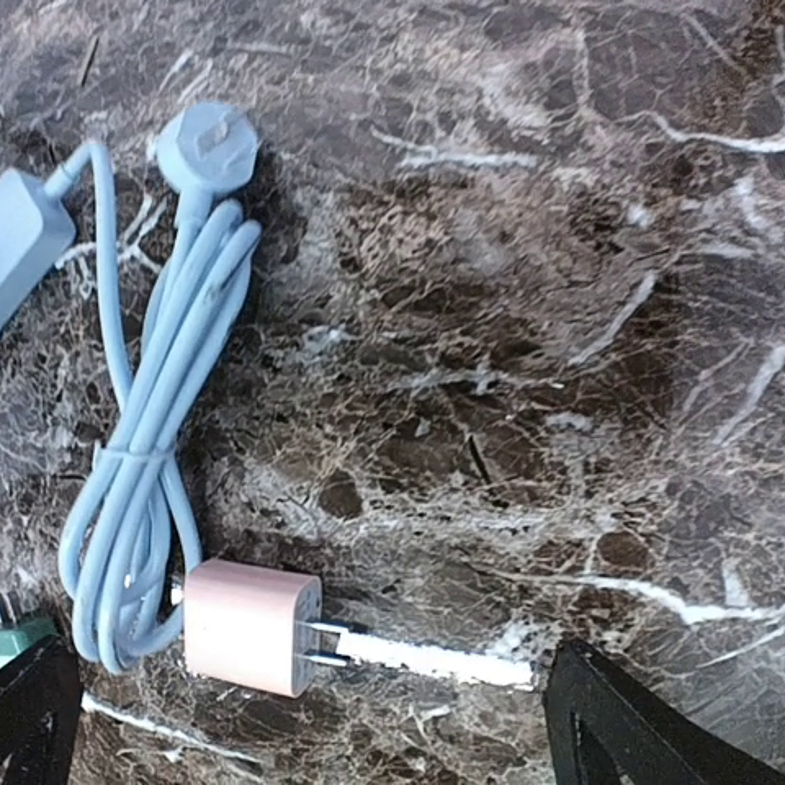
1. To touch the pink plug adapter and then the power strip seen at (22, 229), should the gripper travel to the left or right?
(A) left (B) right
A
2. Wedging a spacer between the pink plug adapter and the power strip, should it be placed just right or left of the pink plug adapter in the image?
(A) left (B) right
A
